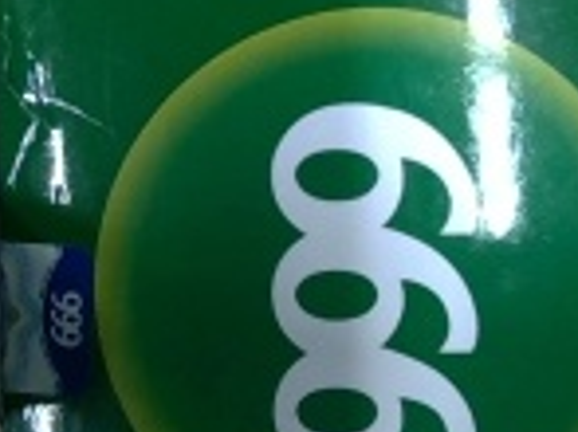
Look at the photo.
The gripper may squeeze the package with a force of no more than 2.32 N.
Input: Depth of the point at (336, 269) from the viewer? Answer in a sentence.
Output: It's roughly 8 centimetres from the lens.
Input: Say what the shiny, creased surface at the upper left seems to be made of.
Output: Glossy plastic film
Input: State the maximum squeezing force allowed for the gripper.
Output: 2.32 N
Input: So how far away from us is the point at (174, 29) in this picture? Tell me briefly.
Output: 8 centimetres from the camera.
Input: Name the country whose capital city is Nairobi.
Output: Nairobi is the capital of Kenya.
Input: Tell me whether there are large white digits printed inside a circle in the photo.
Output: Yes, large white digits are printed inside a circle.
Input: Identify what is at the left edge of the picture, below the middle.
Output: It is a small blue and whitish panel with pale numbers on it, which looks like a printed label.
